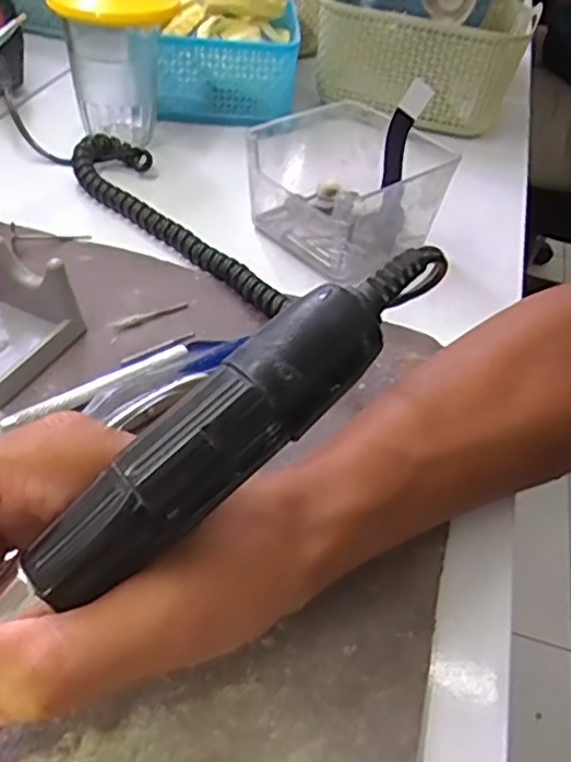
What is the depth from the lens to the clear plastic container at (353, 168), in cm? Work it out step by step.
Opposite edges: (247, 161), (460, 161)
Actual span across the line of sight ≈ 13.3 cm
Span in the image = 460 − 247 = 213 px
Focal length ≈ 690 px
Distance from the camera = focal length × actual span / span in the image = 690 × 13.3 / 213 = 43.1 cm
